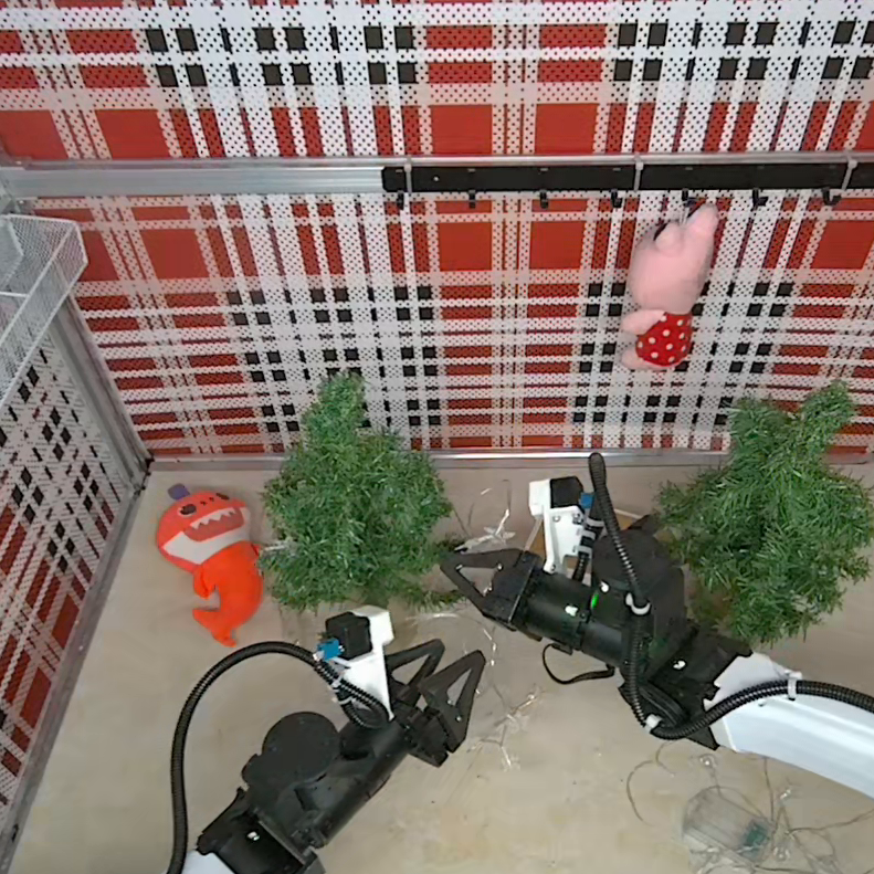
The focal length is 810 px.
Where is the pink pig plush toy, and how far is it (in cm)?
(672, 265), 91.8 cm
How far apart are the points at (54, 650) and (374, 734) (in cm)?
61.2
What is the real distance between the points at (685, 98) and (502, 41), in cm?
20.7
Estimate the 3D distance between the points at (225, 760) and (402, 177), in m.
0.695
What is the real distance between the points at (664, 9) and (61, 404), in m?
0.869
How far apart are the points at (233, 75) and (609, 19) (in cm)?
39.1
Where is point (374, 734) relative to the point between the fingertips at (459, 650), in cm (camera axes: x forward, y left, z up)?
-8.3, 6.8, -5.8
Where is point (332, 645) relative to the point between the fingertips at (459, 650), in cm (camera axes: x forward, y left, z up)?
-10.5, 9.9, 1.8
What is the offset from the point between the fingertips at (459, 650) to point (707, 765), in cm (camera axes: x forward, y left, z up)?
16.2, -27.6, -15.3
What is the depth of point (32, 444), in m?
1.019
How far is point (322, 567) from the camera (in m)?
0.800
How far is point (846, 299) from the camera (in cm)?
107.6
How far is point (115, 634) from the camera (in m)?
1.062
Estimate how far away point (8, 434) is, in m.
0.962
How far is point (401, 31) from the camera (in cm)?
81.8
